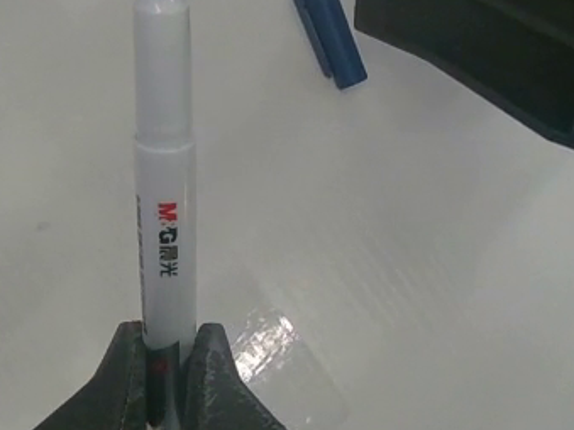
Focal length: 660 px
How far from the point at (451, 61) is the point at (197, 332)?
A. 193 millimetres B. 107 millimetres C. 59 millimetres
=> B.
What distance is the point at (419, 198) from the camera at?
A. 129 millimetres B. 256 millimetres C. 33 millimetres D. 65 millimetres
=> B.
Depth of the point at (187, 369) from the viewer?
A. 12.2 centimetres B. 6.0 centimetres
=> A.
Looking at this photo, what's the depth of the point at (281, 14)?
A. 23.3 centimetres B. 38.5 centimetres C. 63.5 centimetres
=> A.
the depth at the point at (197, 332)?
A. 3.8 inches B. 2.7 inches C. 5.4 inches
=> C.
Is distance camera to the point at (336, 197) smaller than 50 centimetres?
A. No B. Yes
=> B.
